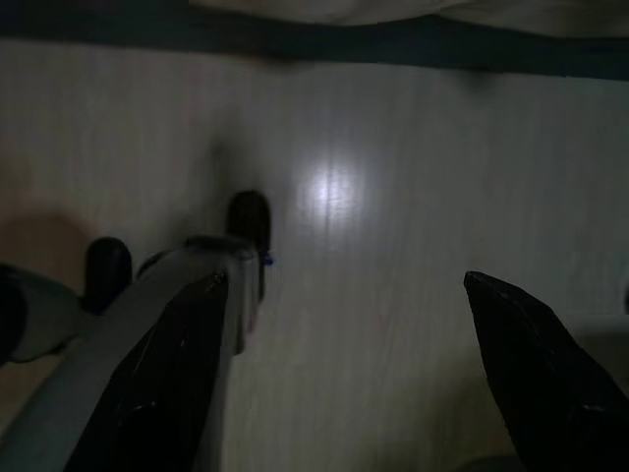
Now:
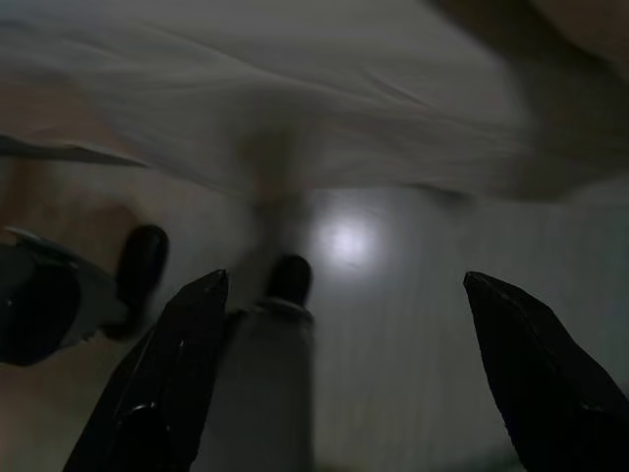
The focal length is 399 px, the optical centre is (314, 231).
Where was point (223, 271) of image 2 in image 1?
on the gripper
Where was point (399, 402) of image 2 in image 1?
[420, 293]
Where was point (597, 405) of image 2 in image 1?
on the gripper
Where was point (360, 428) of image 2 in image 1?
[382, 319]
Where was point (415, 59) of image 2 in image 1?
out of view
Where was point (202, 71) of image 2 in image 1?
out of view
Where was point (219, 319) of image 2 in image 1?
on the gripper
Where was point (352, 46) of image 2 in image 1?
out of view
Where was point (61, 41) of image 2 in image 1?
out of view
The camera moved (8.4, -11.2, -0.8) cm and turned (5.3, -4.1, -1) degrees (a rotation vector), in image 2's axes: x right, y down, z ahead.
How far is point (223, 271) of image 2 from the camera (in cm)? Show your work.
In image 1: it moves with the camera, so can't triangulate
Estimated depth ~ 11.1 cm
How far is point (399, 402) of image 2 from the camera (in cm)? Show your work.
In image 1: (420, 293)
Lens distortion: small
Corrected for the turn = (420, 293) rotated by (-5.3, 4.1, 1) degrees = (452, 335)
Disparity in y = 335 - 402 = -67 px
Pixels from centre = 335 - 231 = 104 px
Depth = (focal length * move down - pixels from centre * move ahead) / disparity = (399 * (-11.2) - 104 * (-0.8)) / (-67) = (-4468.8 - (-83.2)) / (-67) = -4385.6 / (-67) = 65.5 cm
